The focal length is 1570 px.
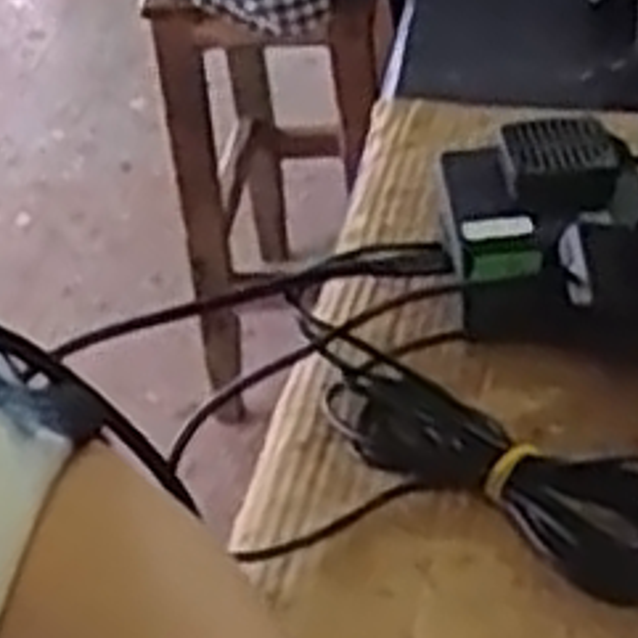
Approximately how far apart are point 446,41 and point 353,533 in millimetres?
373

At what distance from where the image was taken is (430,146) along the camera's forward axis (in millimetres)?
734

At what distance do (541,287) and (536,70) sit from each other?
0.787ft

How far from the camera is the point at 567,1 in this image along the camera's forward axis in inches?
32.35

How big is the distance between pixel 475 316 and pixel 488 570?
4.79 inches

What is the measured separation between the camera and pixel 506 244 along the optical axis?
0.576 meters

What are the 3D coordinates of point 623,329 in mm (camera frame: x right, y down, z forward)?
(111, 4, 568)

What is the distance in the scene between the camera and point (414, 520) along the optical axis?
0.522 meters

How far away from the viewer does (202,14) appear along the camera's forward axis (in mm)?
1407

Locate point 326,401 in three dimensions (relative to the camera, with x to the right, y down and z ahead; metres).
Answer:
(0.003, 0.029, 0.565)

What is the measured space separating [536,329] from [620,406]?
45 millimetres

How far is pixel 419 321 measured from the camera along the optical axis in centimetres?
61.4

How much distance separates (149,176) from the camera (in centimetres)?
216.3

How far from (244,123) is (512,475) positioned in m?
1.267

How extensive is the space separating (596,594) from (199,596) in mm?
184

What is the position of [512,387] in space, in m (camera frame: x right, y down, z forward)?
(0.071, 0.025, 0.573)

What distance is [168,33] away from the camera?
1.422 metres

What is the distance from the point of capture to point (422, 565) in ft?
1.661
